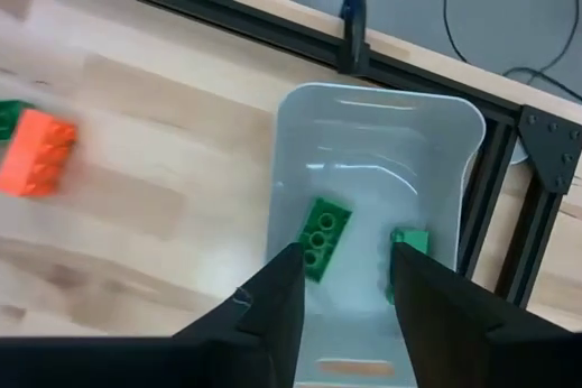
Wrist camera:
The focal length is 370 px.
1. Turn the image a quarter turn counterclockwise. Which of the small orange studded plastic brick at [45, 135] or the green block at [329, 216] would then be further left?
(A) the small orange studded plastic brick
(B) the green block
(A) the small orange studded plastic brick
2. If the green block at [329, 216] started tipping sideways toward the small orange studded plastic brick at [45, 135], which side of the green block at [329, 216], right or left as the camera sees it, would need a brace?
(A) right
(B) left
(B) left
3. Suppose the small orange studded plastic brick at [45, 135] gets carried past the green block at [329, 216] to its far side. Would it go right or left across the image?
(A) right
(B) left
(A) right
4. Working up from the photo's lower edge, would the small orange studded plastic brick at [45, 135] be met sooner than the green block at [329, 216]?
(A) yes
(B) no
(B) no
